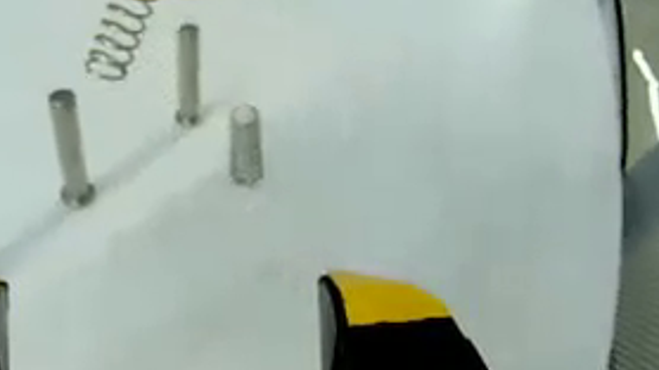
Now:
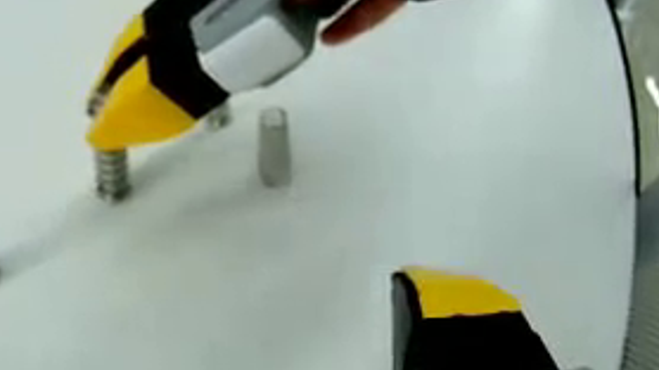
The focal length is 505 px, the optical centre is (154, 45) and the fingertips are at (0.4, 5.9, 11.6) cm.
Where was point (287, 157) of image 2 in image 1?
[259, 153]
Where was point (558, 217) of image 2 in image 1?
[540, 196]
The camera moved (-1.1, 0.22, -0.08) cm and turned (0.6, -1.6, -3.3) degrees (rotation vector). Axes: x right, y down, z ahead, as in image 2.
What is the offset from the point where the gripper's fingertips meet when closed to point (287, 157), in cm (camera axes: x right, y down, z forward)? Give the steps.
Match in image 1: (259, 153)
Lens distortion: too large to triangulate
Estimated depth: about 24.6 cm
Right of the camera: about 6.8 cm
Down from the camera: about 5.7 cm
From the fingertips = (right, down, depth) - fingertips = (6.8, 5.7, 24.6) - (0.4, 5.9, 11.6) = (6.4, -0.2, 13.0) cm
Would the fingertips close on that exact spot? no
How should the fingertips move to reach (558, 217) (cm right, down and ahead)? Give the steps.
Match in image 1: (540, 196)
Lens distortion: too large to triangulate
Estimated depth: about 19.2 cm
Right of the camera: about 21.5 cm
Down from the camera: about 9.1 cm
From the fingertips = (right, down, depth) - fingertips = (21.5, 9.1, 19.2) - (0.4, 5.9, 11.6) = (21.1, 3.2, 7.6) cm
Would the fingertips close on that exact spot? no
